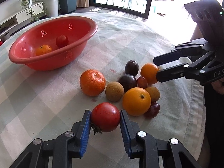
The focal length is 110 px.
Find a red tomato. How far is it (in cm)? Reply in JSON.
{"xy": [106, 119], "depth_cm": 10.0}
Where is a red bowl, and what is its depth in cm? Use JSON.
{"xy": [80, 50], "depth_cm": 19.1}
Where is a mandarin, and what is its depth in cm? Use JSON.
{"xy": [43, 50], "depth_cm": 19.2}
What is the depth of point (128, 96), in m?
0.13
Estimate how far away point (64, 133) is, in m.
0.08
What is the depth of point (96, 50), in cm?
24.1
